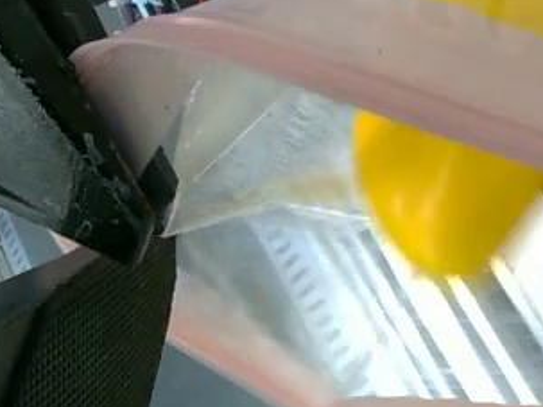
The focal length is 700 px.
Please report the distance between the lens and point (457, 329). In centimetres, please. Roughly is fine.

About 40 centimetres

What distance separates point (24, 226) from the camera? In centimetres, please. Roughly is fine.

About 73 centimetres

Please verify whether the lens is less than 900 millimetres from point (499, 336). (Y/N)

Y

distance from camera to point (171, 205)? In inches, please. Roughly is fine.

About 5 inches

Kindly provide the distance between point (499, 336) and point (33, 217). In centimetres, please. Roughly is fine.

About 32 centimetres

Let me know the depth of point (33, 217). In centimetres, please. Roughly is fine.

About 11 centimetres

